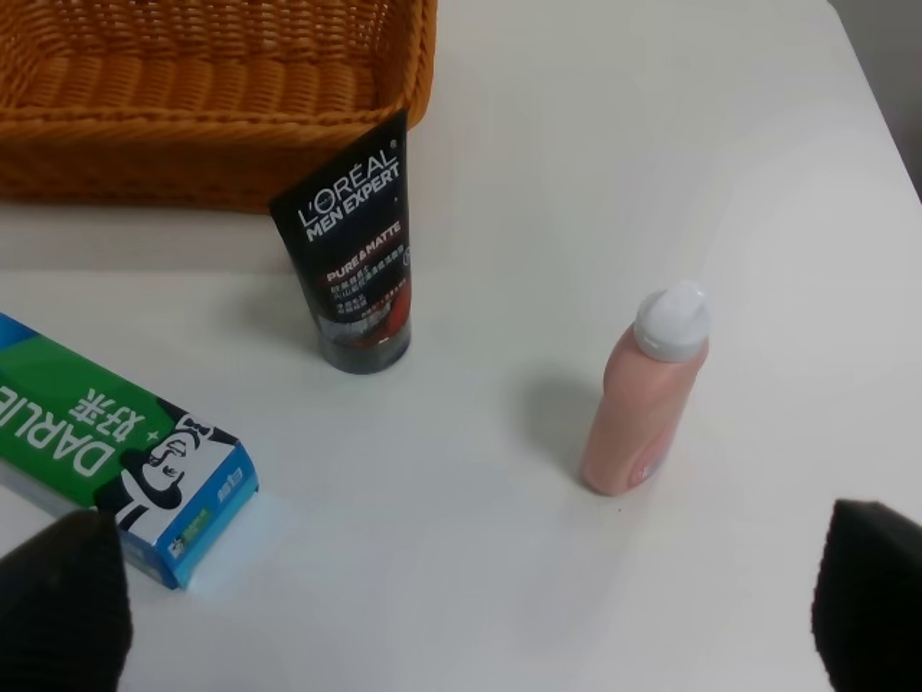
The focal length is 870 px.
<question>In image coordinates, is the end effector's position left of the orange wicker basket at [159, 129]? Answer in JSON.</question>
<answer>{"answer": false}</answer>
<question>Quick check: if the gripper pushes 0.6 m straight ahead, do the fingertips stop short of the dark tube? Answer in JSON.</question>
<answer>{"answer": false}</answer>
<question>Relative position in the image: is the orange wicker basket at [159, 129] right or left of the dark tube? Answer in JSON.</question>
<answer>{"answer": "left"}</answer>
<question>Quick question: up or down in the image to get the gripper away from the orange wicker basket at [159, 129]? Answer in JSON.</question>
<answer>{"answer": "down"}</answer>
